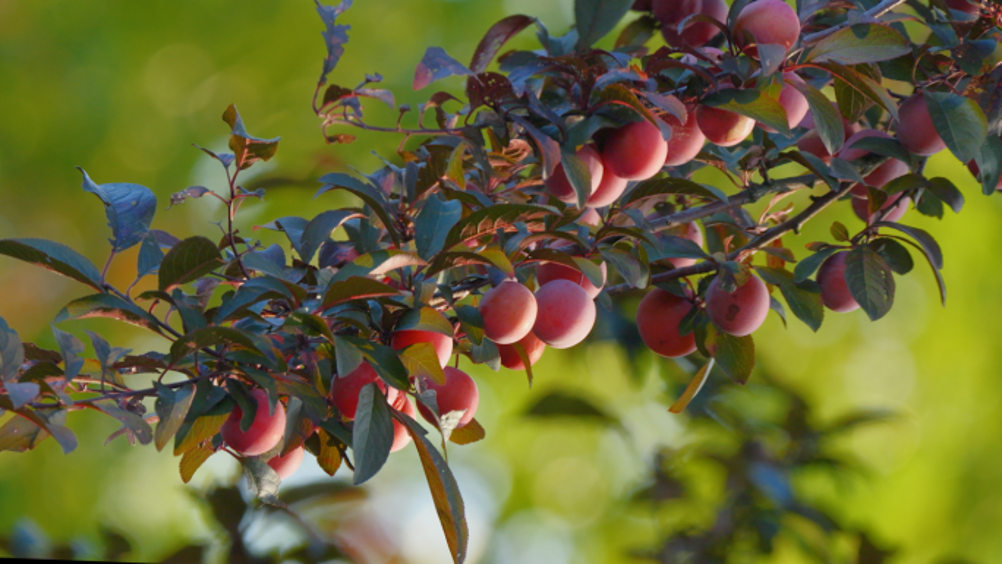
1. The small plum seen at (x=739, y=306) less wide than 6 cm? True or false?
True
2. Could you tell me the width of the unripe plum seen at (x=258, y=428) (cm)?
Edge to edge, the unripe plum seen at (x=258, y=428) spans 2.8 cm.
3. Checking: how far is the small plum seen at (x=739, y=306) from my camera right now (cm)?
Seen from the camera, the small plum seen at (x=739, y=306) lies at a depth of 50.2 cm.
